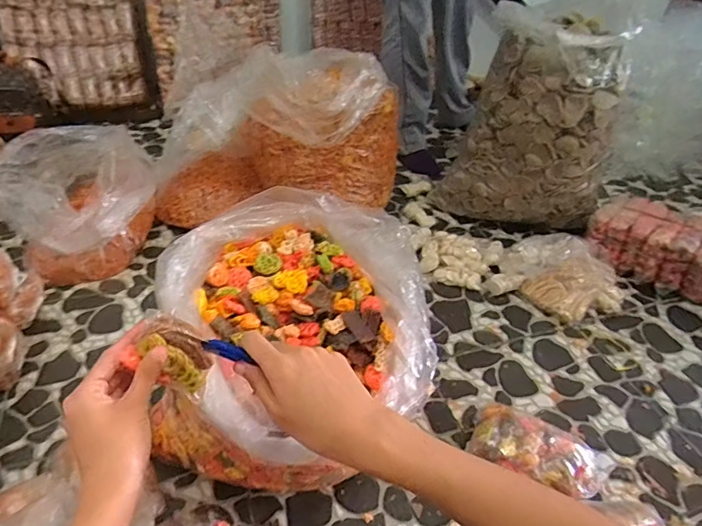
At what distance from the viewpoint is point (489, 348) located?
1.027 metres

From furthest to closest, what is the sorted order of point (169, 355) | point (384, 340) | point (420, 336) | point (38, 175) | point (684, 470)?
point (38, 175), point (684, 470), point (384, 340), point (420, 336), point (169, 355)

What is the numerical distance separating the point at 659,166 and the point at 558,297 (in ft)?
2.575

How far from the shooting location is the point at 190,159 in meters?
1.202

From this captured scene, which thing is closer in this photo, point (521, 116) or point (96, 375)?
point (96, 375)

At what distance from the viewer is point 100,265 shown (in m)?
1.071

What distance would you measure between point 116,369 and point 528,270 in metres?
0.978

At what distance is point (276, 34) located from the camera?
5.644 ft

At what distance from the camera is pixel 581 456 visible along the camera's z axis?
0.780 metres

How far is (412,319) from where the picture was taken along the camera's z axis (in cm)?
56.8

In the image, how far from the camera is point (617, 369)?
99.9 cm

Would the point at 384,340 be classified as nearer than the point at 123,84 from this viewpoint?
Yes

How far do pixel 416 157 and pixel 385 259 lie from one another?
3.588ft

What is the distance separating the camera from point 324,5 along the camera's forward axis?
5.586 ft

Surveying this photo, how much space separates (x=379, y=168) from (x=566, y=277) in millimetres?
501

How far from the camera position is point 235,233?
2.240ft

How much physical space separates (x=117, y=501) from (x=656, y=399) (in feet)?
3.166

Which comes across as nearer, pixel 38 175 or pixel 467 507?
pixel 467 507

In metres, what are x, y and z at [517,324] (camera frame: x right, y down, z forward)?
(0.368, 0.134, 1.081)

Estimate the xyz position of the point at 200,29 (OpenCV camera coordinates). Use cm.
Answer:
(-49.5, -76.6, 148.9)

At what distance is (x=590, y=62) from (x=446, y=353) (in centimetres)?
67.8

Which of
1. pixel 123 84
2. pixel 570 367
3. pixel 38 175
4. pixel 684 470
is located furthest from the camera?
pixel 123 84

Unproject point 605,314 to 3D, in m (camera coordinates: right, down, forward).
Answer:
(0.571, 0.113, 1.105)
